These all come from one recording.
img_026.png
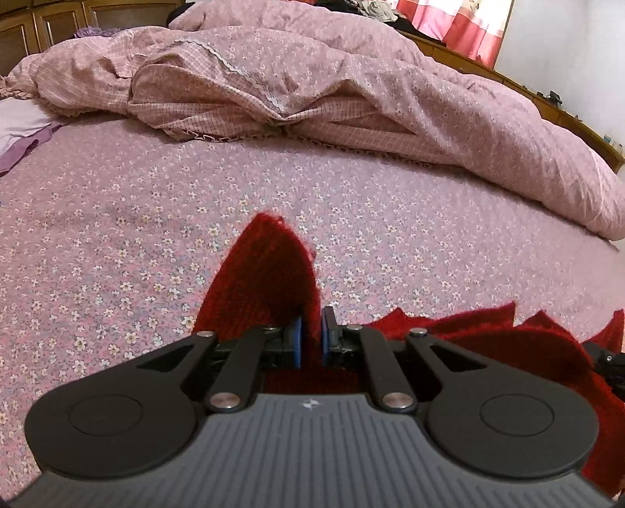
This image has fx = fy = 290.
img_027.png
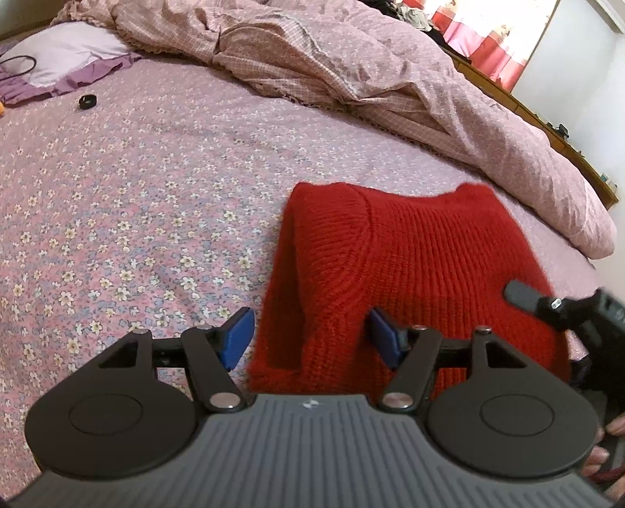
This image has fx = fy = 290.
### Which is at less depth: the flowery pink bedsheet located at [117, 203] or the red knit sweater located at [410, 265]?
The red knit sweater

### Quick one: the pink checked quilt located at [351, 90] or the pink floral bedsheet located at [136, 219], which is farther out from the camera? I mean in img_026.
The pink checked quilt

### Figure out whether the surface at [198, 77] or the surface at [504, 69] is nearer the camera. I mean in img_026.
The surface at [198, 77]

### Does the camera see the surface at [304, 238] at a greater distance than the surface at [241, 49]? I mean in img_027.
No

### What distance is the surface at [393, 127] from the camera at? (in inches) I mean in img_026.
About 17.4 inches

